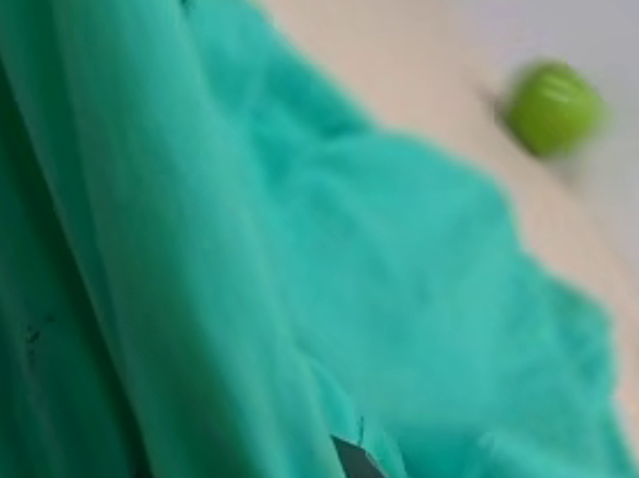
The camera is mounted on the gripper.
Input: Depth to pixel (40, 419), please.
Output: I'd say 10.2 cm.
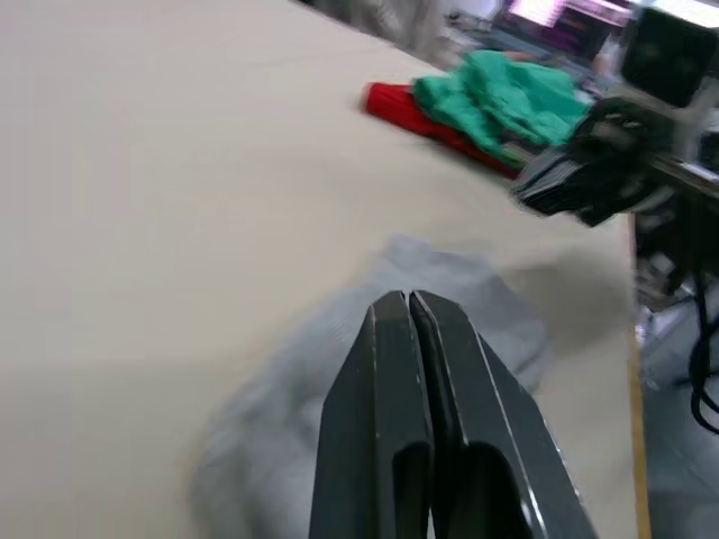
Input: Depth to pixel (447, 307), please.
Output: I'd say 8.0 cm.
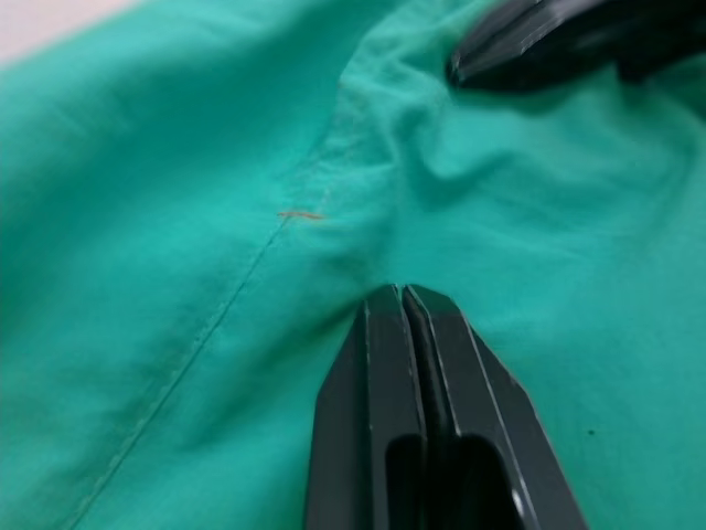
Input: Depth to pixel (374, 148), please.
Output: I'd say 10.3 cm.
